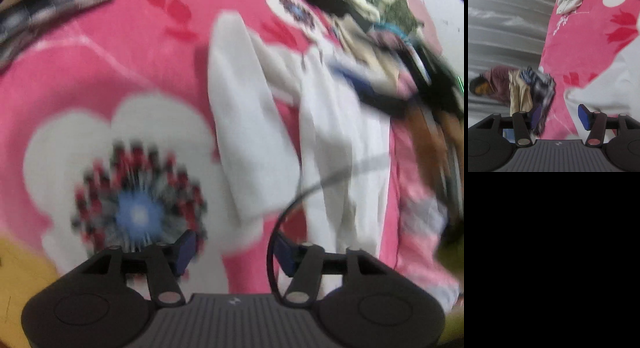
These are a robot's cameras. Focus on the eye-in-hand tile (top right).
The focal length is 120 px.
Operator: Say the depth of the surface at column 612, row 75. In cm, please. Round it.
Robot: Close to 19 cm.
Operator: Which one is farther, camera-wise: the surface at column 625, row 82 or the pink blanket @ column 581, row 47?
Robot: The pink blanket @ column 581, row 47.
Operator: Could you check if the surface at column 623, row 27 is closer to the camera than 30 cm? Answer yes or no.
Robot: yes
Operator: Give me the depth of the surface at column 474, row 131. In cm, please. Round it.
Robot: Looks like 6 cm.
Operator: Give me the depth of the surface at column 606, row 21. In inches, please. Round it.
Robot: Somewhere near 8 in.
